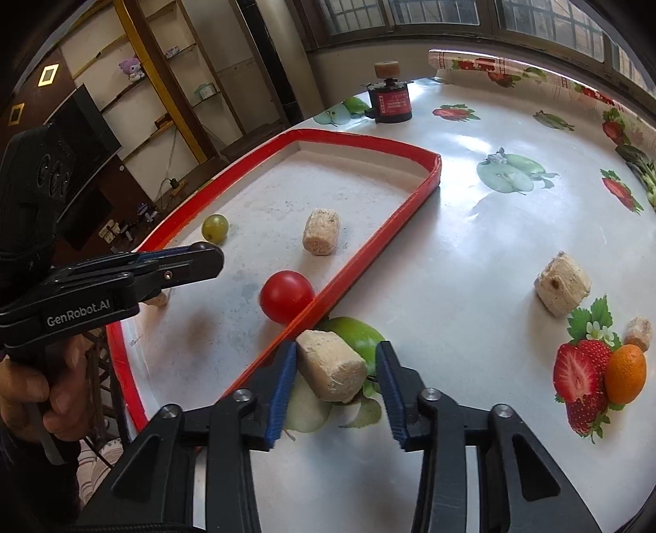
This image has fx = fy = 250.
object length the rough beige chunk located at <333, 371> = 4.0 cm
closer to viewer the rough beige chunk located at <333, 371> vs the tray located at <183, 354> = the rough beige chunk
